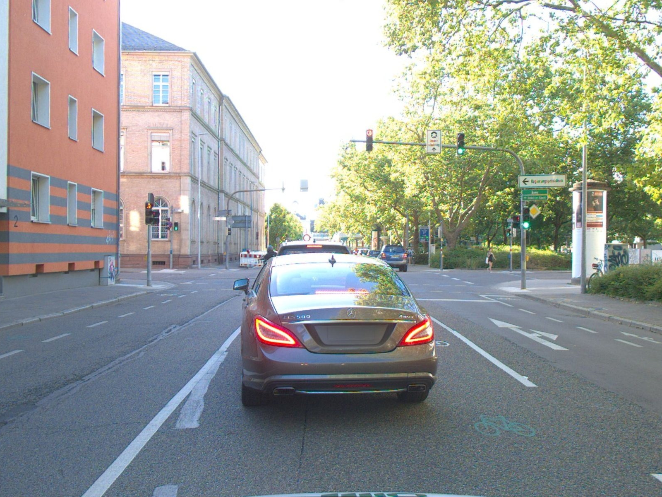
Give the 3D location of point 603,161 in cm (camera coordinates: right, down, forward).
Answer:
(1954, -594, 4758)

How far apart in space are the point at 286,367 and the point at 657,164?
1579 cm

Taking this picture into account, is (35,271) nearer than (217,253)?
Yes

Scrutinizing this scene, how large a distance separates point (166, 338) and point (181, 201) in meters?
33.7

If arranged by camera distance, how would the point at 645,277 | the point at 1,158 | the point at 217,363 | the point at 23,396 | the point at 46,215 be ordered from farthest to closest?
the point at 46,215 → the point at 645,277 → the point at 1,158 → the point at 217,363 → the point at 23,396

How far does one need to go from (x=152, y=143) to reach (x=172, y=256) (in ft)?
23.9

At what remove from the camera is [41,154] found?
65.1 ft

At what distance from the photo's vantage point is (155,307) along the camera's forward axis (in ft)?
58.4

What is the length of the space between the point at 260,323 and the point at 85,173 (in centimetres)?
1951

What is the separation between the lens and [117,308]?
17742 mm

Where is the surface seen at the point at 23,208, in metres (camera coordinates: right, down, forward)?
(-8.47, -1.04, 18.47)

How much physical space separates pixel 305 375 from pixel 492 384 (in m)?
2.99

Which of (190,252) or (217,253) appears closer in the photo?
(190,252)

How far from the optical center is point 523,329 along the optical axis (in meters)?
13.1

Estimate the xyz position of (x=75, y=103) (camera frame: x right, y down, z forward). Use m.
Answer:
(-8.65, -4.69, 22.75)

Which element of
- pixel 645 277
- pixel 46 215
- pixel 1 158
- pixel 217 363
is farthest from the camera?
pixel 46 215

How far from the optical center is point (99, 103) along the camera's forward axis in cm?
2497

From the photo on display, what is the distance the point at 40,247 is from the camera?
64.9ft

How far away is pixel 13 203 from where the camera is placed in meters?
18.1

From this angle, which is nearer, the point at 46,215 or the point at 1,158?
the point at 1,158

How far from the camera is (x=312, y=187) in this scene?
4784 cm

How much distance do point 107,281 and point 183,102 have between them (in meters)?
21.3

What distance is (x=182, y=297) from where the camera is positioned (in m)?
21.3
